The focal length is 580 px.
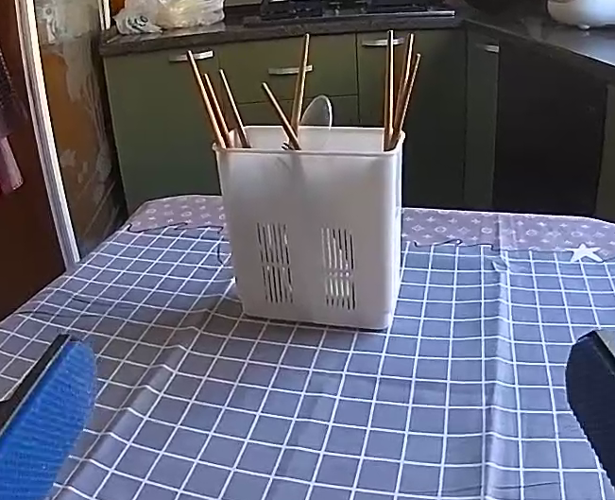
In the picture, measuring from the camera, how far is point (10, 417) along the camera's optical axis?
85 millimetres

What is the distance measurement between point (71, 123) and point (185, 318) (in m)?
1.275

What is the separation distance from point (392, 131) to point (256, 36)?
1.546 m

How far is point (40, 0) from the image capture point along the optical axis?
134.3cm

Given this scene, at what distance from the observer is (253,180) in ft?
1.455

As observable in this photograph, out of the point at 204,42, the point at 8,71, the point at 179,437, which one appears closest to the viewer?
the point at 179,437

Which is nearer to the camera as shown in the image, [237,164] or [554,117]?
[237,164]

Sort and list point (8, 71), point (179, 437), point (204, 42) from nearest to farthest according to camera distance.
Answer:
point (179, 437)
point (8, 71)
point (204, 42)

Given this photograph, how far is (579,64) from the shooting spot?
3.904 feet

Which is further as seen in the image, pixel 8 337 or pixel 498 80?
pixel 498 80

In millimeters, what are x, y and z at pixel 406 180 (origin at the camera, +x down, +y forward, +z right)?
(-260, 2153, 372)

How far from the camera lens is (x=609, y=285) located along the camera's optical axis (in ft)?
1.657

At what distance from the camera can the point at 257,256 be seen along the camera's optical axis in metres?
0.480

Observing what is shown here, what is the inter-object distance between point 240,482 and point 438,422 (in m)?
0.139

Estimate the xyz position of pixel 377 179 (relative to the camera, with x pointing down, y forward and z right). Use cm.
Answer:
(-5.1, 41.6, 5.0)

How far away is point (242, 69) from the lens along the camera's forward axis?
1.888m

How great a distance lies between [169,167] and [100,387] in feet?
5.540

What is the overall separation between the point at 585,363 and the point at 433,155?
82.02 inches

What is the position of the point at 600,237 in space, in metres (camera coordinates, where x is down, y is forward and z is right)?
(-0.007, 0.590, 0.324)

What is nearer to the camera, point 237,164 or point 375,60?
point 237,164

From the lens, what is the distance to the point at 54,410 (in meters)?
0.098

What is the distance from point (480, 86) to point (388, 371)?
5.354ft

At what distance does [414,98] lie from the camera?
78.43 inches
